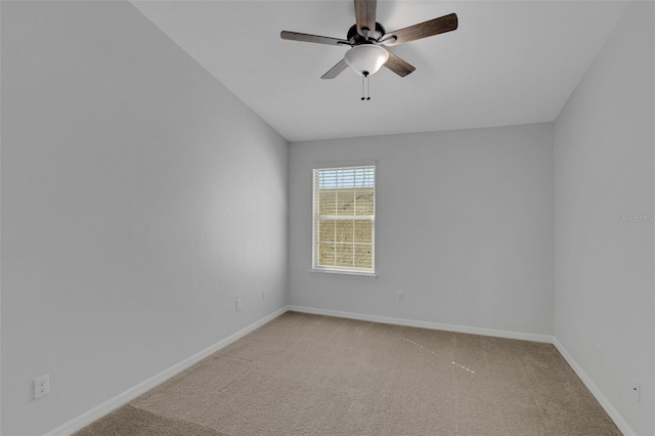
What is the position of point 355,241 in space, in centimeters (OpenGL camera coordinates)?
(39, -32, -442)

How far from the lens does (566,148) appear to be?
10.2ft

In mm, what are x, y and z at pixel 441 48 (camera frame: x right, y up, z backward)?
(907, 1346, -2555)

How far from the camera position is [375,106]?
3.54 metres

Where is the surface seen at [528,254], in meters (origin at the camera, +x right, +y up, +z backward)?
(2.25, -0.41, -3.60)

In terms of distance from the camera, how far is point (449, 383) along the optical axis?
8.57 ft

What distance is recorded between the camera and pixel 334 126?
406 centimetres

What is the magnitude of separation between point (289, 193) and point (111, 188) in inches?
103

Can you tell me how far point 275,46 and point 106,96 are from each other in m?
1.33

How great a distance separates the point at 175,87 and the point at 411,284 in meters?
3.33

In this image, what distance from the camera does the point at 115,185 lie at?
89.0 inches

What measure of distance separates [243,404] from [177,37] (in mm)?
2936

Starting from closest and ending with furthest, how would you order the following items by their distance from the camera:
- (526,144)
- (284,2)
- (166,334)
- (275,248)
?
(284,2) → (166,334) → (526,144) → (275,248)

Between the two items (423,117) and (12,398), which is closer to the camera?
(12,398)

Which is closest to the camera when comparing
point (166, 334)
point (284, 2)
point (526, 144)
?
point (284, 2)

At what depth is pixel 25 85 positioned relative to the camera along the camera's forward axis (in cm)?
177

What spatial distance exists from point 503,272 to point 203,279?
128 inches

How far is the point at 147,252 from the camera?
2.51m

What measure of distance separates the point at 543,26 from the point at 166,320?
11.8ft

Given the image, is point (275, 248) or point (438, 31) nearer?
point (438, 31)

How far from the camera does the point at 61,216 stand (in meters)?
1.94

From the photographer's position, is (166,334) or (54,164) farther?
(166,334)

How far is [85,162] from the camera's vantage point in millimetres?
2070
